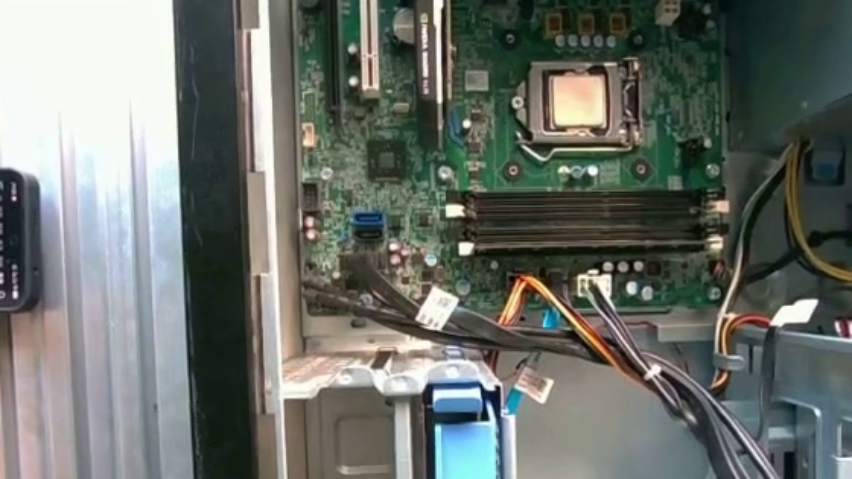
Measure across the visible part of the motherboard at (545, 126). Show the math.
Real span ≈ 24.2 cm
Edges: (302, 126), (720, 126)
Apparent span = 720 − 302 = 418 px
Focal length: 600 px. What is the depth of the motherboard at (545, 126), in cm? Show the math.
Distance from the camera = focal length × real span ÷ apparent span = 600 × 24.2 ÷ 418 = 34.7 cm
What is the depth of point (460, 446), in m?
0.207
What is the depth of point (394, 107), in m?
0.334
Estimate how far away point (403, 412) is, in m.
0.208
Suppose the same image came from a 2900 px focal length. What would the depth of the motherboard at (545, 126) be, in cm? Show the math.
Distance from the camera = focal length × real span ÷ apparent span = 2900 × 24.2 ÷ 418 = 167.9 cm
